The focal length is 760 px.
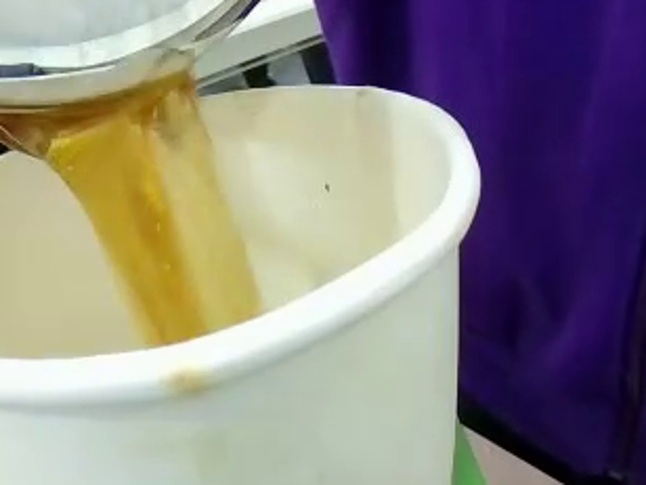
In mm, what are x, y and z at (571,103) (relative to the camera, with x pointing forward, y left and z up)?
(263, -90, 49)

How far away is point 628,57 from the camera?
24.0 cm

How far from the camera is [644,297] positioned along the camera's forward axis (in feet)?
0.890

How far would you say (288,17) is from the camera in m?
1.689

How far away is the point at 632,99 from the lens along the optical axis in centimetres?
24.4

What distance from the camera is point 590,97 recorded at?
0.256 m

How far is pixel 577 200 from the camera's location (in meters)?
0.277

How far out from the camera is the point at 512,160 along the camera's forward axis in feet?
0.957

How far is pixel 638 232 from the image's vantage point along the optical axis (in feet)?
0.864

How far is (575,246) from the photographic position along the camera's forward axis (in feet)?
0.938

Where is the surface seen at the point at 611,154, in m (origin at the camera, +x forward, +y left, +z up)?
(0.257, -0.103, 0.031)

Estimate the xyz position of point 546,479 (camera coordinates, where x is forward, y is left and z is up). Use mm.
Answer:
(304, -96, -98)
